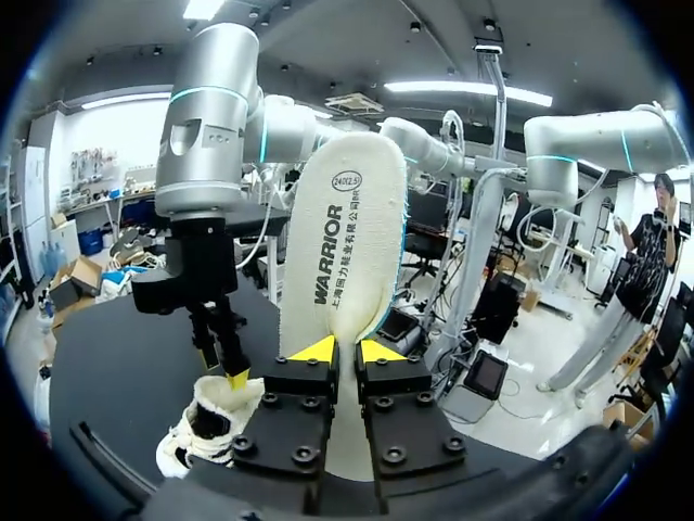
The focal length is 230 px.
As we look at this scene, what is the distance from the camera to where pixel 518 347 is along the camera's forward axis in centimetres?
147.4

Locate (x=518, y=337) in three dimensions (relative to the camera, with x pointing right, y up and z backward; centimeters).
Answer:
(159.7, -77.1, -162.1)

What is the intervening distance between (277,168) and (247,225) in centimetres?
39.7

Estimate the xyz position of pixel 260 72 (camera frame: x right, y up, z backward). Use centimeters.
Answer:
(-180.7, 374.1, -331.0)

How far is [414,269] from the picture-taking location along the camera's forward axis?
2.652m

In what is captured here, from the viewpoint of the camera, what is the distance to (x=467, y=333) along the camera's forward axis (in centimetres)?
112.9

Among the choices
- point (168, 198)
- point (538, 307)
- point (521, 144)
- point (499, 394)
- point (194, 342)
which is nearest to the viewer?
point (168, 198)

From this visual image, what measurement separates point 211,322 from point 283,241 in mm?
1881

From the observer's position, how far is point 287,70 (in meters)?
3.657

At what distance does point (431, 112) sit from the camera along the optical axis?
4.227 m

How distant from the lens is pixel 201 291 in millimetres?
181

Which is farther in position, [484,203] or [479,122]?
[479,122]

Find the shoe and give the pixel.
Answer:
(211, 422)

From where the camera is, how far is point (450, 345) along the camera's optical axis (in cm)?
103.1

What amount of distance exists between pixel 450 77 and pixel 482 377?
4367 millimetres

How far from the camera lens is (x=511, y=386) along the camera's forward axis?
107.4cm

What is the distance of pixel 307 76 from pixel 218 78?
18.426ft

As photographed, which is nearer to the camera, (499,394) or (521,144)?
(499,394)
